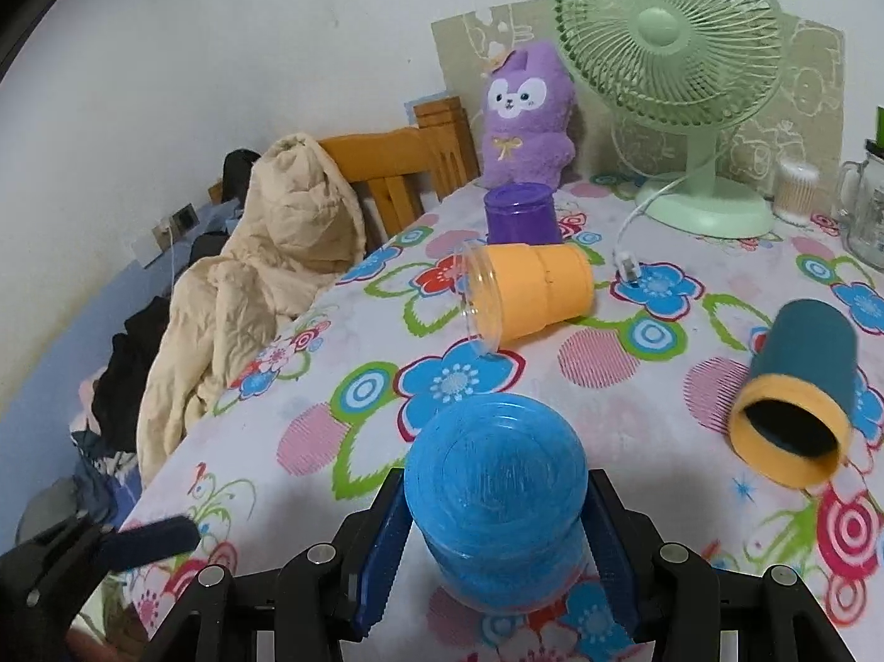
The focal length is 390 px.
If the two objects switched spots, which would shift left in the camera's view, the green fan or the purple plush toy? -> The green fan
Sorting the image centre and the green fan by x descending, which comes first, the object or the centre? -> The object
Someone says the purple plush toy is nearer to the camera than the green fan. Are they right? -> No
